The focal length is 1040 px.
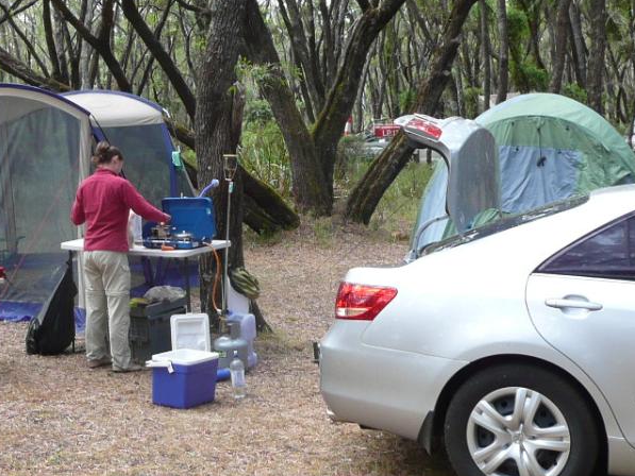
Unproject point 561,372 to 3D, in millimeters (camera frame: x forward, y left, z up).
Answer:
(4720, -1055, -585)

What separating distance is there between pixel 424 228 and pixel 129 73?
2453cm

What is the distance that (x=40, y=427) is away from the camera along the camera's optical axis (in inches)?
238

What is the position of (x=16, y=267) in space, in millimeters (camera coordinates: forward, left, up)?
(9382, 2769, -274)

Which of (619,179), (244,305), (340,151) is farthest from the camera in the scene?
(340,151)

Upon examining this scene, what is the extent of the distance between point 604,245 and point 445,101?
103 feet

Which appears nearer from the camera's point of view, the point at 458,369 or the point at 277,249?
the point at 458,369

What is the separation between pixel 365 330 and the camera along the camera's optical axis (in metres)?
5.02

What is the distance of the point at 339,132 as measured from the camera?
54.7ft

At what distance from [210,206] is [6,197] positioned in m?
2.51

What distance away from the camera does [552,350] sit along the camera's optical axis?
4668 mm

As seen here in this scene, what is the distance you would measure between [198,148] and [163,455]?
3.58m

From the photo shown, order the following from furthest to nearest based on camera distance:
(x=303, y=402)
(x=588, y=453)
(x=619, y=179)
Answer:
1. (x=619, y=179)
2. (x=303, y=402)
3. (x=588, y=453)

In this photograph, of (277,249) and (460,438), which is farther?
(277,249)

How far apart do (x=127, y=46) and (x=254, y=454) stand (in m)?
24.5

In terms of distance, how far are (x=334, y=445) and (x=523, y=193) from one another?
347 inches

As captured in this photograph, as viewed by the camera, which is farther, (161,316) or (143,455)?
(161,316)

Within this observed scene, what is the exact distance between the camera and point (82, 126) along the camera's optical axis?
9298 mm

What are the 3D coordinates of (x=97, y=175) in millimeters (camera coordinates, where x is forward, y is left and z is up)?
(7613, 1635, 461)

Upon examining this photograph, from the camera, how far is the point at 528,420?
4.75 m

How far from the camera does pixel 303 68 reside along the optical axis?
2018cm

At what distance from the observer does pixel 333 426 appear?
246 inches

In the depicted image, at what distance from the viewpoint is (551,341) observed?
4670 mm
